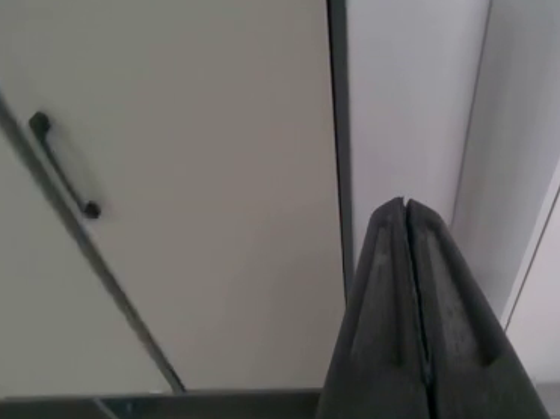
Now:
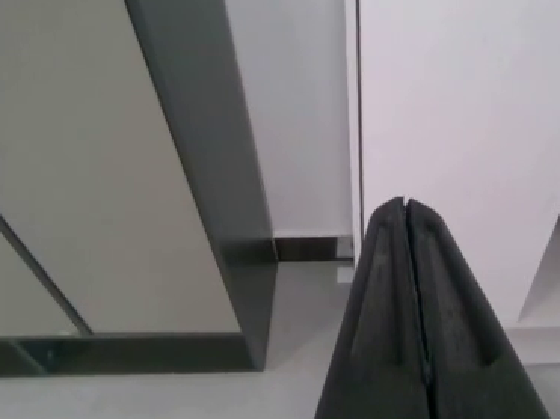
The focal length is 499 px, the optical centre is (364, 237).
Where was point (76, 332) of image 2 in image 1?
[168, 390]
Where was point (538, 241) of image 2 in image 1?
out of view
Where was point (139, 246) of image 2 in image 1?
[268, 310]
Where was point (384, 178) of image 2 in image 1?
out of view
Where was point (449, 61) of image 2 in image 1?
out of view
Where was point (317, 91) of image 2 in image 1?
[436, 120]
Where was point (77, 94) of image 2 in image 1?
[249, 156]
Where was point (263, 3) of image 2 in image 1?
[395, 27]
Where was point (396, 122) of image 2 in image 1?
out of view
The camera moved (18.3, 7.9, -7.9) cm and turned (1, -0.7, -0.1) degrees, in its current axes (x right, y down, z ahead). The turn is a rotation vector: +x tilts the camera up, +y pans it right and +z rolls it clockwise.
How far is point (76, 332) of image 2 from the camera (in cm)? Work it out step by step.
Same point in image 1: (168, 390)
Lens distortion: small
Corrected for the turn = (168, 390) rotated by (-1, 0.7, 0.1) degrees = (174, 398)
Disparity in x = 174 - 76 = 98 px
Pixels from centre = 174 - 364 = -190 px
Depth = (focal length · move right - pixels from centre · move ahead) / disparity = (499 · 18.3 - (-190) · (-7.9)) / 98 = (9131.7 - 1501) / 98 = 7630.7 / 98 = 77.9 cm
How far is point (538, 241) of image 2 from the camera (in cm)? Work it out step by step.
Same point in image 1: out of view, so can't triangulate
Estimated depth ≈ 64.7 cm
